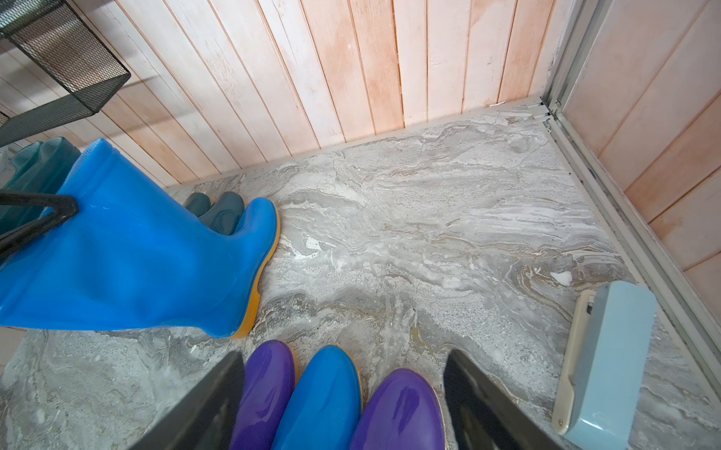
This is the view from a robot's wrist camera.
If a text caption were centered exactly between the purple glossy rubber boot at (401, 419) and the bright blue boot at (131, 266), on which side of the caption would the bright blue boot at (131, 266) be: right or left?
Left.
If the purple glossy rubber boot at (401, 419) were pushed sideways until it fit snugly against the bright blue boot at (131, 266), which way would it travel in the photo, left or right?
Left.
